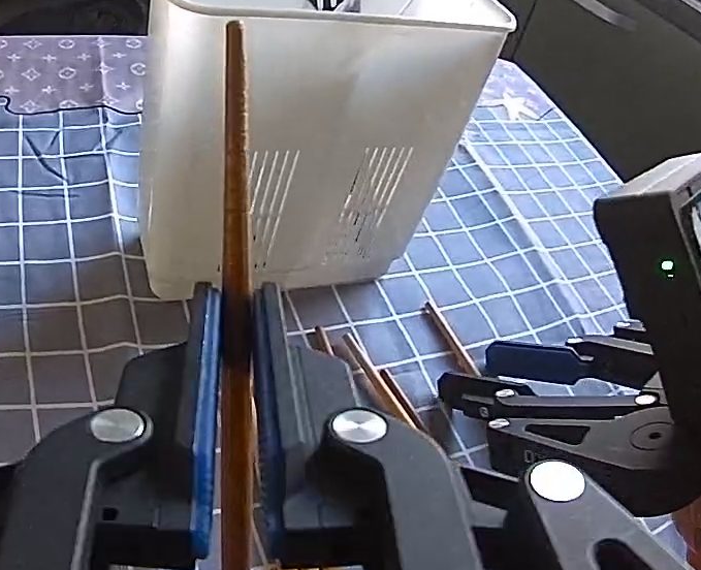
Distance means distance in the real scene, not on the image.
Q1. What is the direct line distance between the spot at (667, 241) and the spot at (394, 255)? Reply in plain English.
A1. The segment joining the spot at (667, 241) and the spot at (394, 255) has a length of 0.178 m.

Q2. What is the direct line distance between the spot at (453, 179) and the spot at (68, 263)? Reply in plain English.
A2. The segment joining the spot at (453, 179) and the spot at (68, 263) has a length of 0.259 m.

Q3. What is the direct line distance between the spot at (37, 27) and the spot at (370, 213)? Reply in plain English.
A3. The segment joining the spot at (37, 27) and the spot at (370, 213) has a length of 1.728 m.

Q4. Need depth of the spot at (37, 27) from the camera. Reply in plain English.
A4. In camera coordinates, the spot at (37, 27) has a depth of 1.582 m.

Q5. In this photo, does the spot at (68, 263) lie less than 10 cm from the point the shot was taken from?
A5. nope

